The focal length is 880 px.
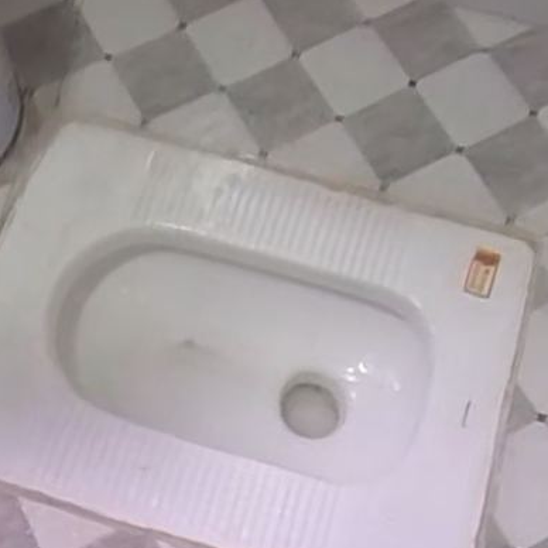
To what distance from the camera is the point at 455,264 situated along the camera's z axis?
97.3 cm

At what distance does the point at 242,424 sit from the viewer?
1051mm

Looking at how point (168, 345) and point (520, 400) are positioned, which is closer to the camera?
point (520, 400)

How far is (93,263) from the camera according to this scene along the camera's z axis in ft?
3.38

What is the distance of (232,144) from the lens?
3.227ft

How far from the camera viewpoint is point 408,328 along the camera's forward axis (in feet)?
3.19

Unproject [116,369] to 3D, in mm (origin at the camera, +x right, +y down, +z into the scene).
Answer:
(-192, 116, 1061)

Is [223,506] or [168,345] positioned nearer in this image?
[223,506]

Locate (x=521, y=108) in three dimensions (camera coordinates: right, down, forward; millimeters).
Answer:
(277, -185, 1026)

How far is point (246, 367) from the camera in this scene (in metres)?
1.05

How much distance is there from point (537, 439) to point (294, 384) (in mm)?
297

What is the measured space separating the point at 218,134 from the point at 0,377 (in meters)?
0.35

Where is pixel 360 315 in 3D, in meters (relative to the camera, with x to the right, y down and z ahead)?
(0.097, 0.048, 1.000)

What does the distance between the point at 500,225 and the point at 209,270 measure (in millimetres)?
327

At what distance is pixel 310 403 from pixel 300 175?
11.19 inches

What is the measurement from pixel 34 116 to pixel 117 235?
0.536ft

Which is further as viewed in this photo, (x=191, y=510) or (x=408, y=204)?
(x=408, y=204)

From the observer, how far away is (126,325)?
105.3 cm

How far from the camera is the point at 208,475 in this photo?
2.948 feet

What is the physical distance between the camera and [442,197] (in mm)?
990

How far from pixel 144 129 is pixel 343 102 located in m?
0.23
